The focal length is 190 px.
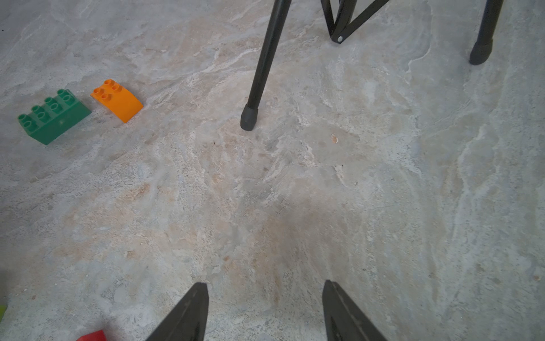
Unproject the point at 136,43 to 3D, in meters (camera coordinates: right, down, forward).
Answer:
(-0.206, -0.208, 0.310)

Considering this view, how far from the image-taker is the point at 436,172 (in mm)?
201

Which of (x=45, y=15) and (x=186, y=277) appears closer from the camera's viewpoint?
(x=186, y=277)

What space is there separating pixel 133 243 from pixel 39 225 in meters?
0.11

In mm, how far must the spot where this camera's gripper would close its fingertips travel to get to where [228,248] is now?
94

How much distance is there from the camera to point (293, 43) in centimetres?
29.0

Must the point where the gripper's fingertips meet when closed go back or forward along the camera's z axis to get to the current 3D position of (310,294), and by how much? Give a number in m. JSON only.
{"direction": "forward", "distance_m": 0.069}

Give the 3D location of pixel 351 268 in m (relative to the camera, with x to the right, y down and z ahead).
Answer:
(0.078, 0.073, 0.171)

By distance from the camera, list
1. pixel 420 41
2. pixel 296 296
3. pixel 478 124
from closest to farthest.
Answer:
pixel 296 296 → pixel 478 124 → pixel 420 41

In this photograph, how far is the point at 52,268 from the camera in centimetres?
18.4

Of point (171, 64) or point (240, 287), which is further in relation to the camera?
point (171, 64)

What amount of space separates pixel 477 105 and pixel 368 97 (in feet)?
0.41

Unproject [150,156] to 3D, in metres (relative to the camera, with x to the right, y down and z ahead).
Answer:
(-0.134, -0.026, 0.226)

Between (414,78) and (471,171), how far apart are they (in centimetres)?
12.7

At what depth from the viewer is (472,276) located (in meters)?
0.16

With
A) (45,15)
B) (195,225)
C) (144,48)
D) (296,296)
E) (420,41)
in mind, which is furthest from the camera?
(45,15)

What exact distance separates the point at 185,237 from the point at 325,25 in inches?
13.71

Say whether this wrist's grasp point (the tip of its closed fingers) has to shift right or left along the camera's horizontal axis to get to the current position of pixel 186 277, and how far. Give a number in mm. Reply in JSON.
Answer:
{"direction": "left", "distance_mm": 72}

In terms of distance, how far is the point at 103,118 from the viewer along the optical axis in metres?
0.25

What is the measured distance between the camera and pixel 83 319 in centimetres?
16.7

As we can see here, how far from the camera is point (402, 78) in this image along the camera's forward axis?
25.1cm

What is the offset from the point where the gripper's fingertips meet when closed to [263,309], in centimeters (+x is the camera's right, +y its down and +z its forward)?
(-0.1, 5.1, 6.7)

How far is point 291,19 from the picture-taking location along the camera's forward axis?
12.31 inches

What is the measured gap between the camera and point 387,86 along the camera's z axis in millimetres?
247

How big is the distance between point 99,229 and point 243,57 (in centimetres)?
27.2

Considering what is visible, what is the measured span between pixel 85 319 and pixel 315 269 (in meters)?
0.21

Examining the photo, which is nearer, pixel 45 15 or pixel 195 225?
pixel 195 225
